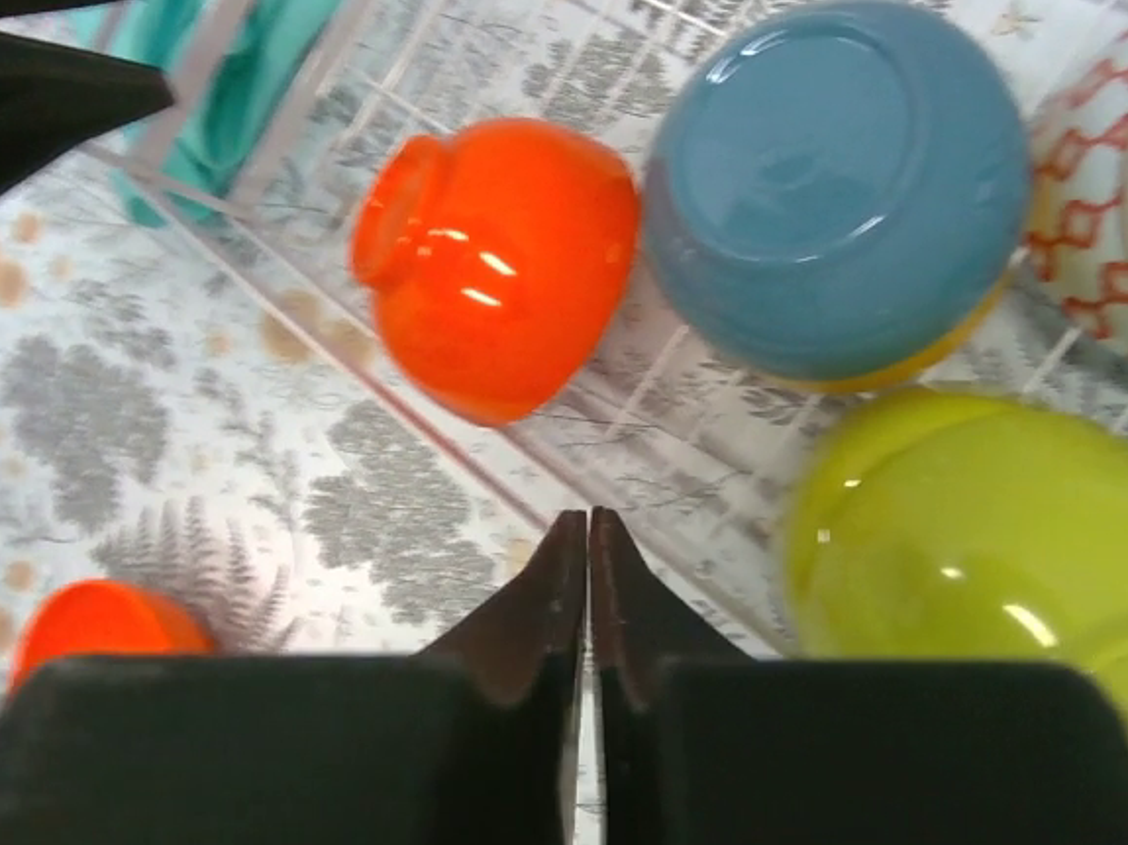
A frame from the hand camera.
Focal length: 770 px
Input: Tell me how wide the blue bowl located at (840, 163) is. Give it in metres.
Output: Approximately 0.105 m.
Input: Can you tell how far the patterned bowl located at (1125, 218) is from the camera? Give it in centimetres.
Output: It's 19.8 cm away.
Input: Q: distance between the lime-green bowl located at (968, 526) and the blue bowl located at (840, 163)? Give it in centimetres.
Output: The distance is about 9.7 cm.
